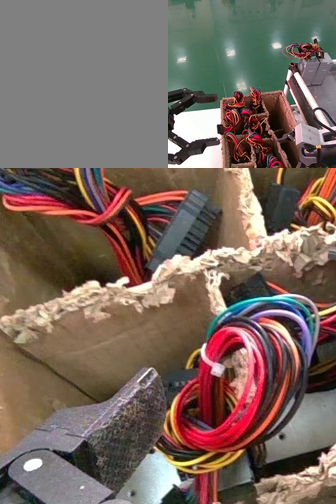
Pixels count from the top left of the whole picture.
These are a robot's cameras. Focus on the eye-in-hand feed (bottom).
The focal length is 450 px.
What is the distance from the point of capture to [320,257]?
0.184 m

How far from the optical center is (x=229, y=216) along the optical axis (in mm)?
225

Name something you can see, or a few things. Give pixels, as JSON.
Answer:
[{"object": "power supply", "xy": [248, 385]}]

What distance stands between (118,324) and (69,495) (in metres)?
0.120

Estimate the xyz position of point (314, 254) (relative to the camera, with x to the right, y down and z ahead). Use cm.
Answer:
(6.3, -3.5, 18.4)

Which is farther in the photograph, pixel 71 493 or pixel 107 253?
pixel 107 253

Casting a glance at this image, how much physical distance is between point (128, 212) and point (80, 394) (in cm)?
10.2

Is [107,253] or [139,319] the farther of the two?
[107,253]

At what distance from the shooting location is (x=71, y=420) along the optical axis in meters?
0.116

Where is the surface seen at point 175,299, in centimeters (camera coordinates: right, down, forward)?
(0.4, -1.5, 19.3)

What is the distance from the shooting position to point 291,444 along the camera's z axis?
245 mm

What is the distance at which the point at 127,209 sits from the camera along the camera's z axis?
231 millimetres

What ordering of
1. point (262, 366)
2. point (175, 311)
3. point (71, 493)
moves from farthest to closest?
point (175, 311)
point (262, 366)
point (71, 493)

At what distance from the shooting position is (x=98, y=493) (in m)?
0.087

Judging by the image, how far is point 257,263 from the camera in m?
0.183

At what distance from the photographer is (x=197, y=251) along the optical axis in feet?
0.814

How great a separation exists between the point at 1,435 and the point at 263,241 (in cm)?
12.5

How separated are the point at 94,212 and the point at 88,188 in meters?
0.013
